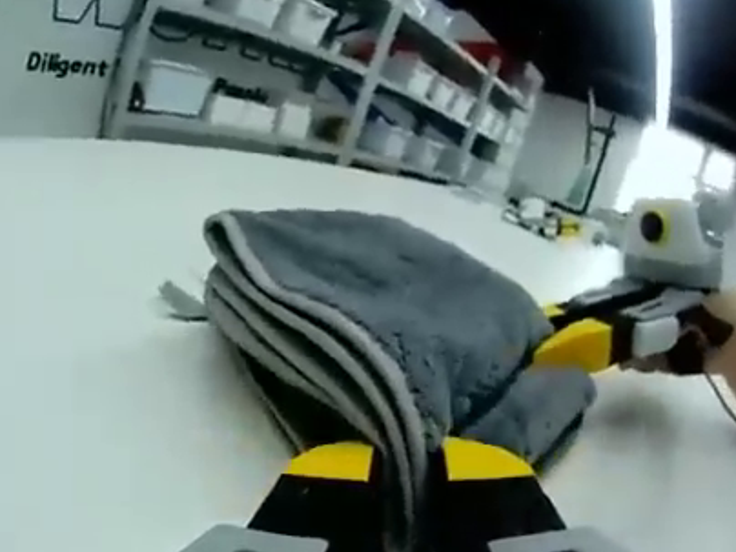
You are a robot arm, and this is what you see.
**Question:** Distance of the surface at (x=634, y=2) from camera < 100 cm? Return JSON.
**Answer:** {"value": false}

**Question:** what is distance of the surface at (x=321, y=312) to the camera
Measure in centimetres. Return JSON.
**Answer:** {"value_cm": 11.6}

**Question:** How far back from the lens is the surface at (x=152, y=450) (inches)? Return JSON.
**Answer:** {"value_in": 4.8}

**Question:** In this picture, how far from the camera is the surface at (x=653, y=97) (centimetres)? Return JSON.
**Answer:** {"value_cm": 369.3}

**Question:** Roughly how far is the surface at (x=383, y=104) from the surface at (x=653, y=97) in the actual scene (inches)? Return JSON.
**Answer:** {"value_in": 145.5}

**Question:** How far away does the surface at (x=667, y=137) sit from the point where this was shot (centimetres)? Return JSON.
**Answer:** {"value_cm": 423.6}

